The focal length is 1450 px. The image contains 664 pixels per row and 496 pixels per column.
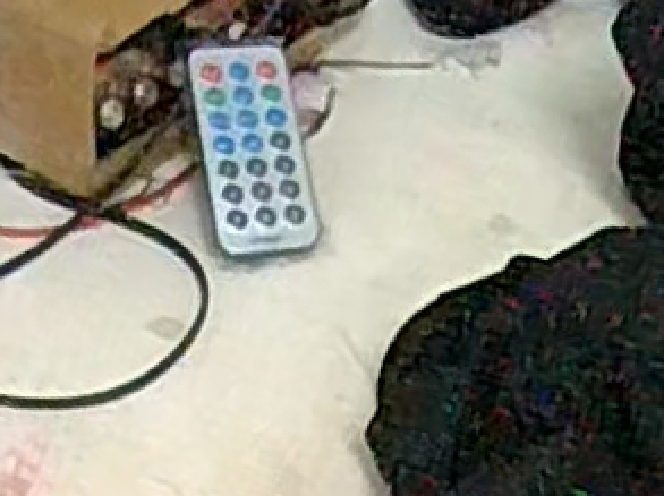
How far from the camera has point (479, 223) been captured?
1.823 feet

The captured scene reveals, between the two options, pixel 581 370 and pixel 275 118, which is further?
pixel 275 118

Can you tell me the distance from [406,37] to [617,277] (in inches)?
7.32

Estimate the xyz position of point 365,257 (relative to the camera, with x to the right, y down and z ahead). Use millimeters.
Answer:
(12, 3, 535)

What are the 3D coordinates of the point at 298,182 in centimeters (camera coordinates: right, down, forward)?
(-1.3, -2.5, 53.9)

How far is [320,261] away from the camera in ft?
1.74

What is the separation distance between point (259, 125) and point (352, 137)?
0.06m

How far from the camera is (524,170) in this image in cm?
58.0

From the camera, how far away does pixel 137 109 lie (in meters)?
0.55

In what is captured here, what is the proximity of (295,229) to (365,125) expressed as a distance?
3.09 inches

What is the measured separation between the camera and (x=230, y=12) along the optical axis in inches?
22.55

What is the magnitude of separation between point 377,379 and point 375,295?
0.04m

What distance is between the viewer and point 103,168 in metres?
0.55

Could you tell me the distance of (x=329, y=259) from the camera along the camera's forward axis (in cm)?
53.3

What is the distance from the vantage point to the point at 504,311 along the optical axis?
1.605 ft

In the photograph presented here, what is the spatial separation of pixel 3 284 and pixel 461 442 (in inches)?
6.80

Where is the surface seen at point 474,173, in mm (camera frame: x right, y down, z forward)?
(56, -30, 577)

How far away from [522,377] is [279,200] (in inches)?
4.56

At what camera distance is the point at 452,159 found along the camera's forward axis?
0.58m
